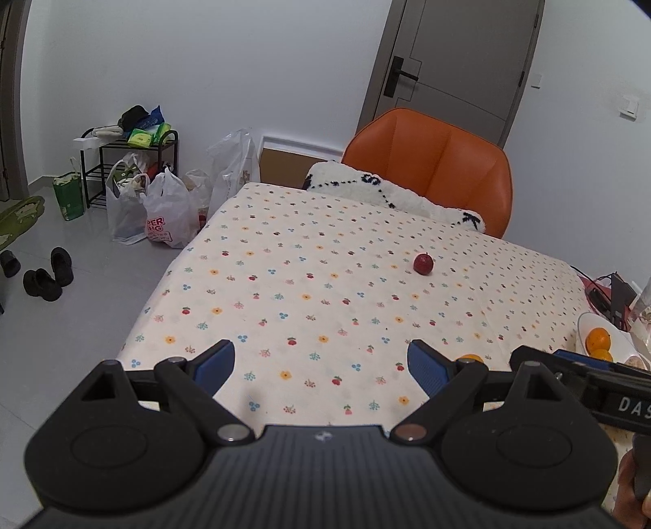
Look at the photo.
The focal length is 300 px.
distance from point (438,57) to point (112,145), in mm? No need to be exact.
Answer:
1861
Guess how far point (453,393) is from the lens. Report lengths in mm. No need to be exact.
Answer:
76
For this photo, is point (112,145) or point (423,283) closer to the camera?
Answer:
point (423,283)
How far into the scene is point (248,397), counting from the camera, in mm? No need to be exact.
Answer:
181
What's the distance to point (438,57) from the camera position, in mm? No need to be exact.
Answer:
1206
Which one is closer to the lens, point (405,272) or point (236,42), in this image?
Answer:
point (405,272)
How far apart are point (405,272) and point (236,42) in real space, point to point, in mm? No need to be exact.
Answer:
1554
